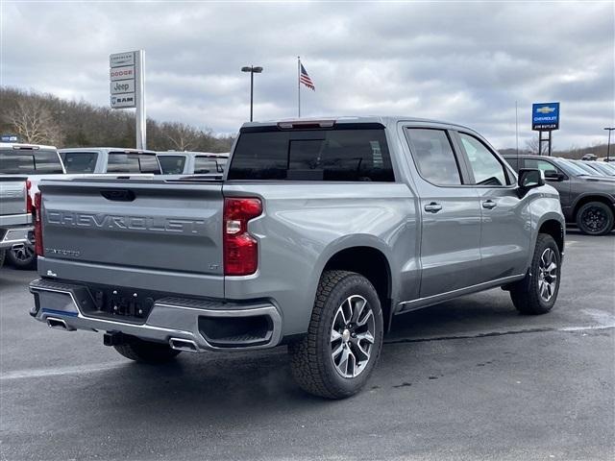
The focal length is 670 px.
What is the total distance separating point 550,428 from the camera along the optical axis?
160 inches

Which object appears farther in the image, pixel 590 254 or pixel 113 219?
pixel 590 254

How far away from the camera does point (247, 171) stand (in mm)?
5973

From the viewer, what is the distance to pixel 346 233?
440 centimetres

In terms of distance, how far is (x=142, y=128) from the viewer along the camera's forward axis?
83.6 ft

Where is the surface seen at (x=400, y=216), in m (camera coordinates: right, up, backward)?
(0.68, 0.10, -4.90)

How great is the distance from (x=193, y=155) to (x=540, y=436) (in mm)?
13067

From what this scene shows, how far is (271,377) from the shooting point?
511 cm

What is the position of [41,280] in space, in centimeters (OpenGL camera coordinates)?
(-183, -35, -461)

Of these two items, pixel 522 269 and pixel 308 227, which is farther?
pixel 522 269

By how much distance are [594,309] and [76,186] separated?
18.5 feet

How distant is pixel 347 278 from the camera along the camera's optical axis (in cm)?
446

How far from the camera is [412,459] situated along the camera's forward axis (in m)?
3.68

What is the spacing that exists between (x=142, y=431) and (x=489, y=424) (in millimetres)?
2142

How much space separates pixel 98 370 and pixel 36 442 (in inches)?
55.1

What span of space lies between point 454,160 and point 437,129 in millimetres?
319

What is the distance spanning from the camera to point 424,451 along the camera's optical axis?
3771mm

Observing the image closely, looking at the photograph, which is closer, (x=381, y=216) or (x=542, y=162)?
(x=381, y=216)

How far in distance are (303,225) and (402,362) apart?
194 cm

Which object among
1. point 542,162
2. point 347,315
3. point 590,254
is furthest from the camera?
point 542,162

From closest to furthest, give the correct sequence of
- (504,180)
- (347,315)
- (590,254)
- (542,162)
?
(347,315) < (504,180) < (590,254) < (542,162)

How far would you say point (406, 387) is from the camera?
4.86 metres

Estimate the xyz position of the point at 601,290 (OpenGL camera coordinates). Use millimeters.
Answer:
(3706, -758, -8469)
